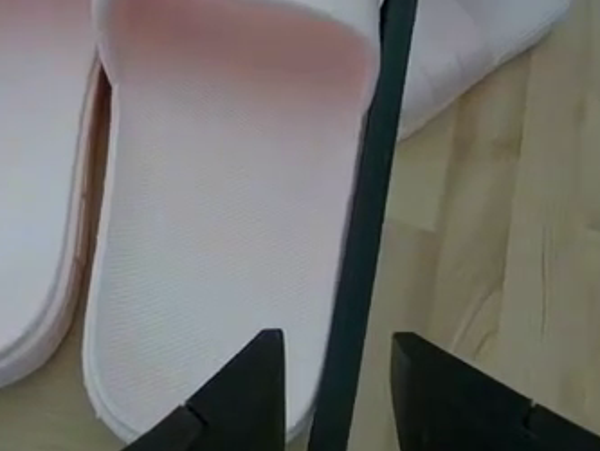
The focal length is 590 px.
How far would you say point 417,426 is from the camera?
0.088 meters

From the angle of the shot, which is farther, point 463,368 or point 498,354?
point 498,354

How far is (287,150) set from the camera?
190 mm

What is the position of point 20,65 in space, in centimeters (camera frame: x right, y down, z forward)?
(-8.9, -5.1, 18.7)

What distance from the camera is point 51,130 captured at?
18.1 cm

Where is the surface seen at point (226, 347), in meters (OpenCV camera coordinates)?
(-0.021, 0.034, 0.162)

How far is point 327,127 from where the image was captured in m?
0.197

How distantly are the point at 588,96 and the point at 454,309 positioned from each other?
21.8 cm

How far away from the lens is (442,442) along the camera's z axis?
78 mm

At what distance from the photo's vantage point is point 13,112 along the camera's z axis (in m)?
0.181

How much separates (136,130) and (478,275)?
270 mm

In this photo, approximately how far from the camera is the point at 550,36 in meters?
0.477

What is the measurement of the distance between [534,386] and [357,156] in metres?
0.244

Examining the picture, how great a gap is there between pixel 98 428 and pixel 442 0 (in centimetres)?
34.0

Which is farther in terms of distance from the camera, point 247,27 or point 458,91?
point 458,91

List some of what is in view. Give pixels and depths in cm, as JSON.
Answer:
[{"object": "black frame bar", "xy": [359, 242], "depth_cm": 18.4}]

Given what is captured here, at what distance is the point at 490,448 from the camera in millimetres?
64
